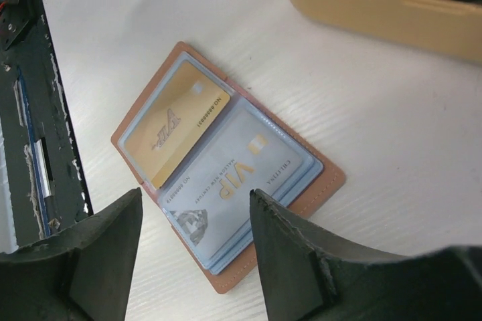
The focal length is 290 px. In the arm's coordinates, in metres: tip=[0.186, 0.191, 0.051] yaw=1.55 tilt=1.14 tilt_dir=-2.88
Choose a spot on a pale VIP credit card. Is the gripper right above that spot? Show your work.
Pale VIP credit card: at (246, 160)
Spot straight below the gripper: (227, 197)
Gap right in the image ~ 0.013 m
Gap up in the image ~ 0.022 m
Image right, in the arm's axes = (cos(yaw), sin(yaw)) = (cos(1.55), sin(1.55)) = (0.021, 1.000)
Image up, in the arm's axes = (-sin(yaw), cos(yaw)) = (-1.000, 0.021)
Move = gap right * image right + gap up * image up = 0.013 * (0.021, 1.000) + 0.022 * (-1.000, 0.021) = (-0.022, 0.013) m
New position = tip + move = (0.186, 0.191) + (-0.022, 0.013) = (0.164, 0.204) m
Length of the move = sqrt((-0.022)**2 + 0.013**2) = 0.026 m
Lined up (within 0.02 m)? 0.026 >= 0.02, so no
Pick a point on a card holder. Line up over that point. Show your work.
Card holder: at (208, 148)
Spot straight below the gripper: (227, 197)
Gap right in the image ~ -0.015 m
Gap up in the image ~ 0.034 m
Image right, in the arm's axes = (cos(yaw), sin(yaw)) = (cos(1.55), sin(1.55)) = (0.021, 1.000)
Image up, in the arm's axes = (-sin(yaw), cos(yaw)) = (-1.000, 0.021)
Move = gap right * image right + gap up * image up = -0.015 * (0.021, 1.000) + 0.034 * (-1.000, 0.021) = (-0.034, -0.014) m
New position = tip + move = (0.186, 0.191) + (-0.034, -0.014) = (0.152, 0.177) m
Length of the move = sqrt((-0.034)**2 + (-0.014)**2) = 0.037 m
Lined up before moving (within 0.02 m)? 0.037 >= 0.02, so no
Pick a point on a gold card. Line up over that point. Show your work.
Gold card: at (190, 101)
Spot straight below the gripper: (227, 197)
Gap right in the image ~ -0.029 m
Gap up in the image ~ 0.070 m
Image right, in the arm's axes = (cos(yaw), sin(yaw)) = (cos(1.55), sin(1.55)) = (0.021, 1.000)
Image up, in the arm's axes = (-sin(yaw), cos(yaw)) = (-1.000, 0.021)
Move = gap right * image right + gap up * image up = -0.029 * (0.021, 1.000) + 0.070 * (-1.000, 0.021) = (-0.071, -0.028) m
New position = tip + move = (0.186, 0.191) + (-0.071, -0.028) = (0.115, 0.163) m
Length of the move = sqrt((-0.071)**2 + (-0.028)**2) = 0.076 m
Lined up before moving (within 0.02 m)? 0.076 >= 0.02, so no
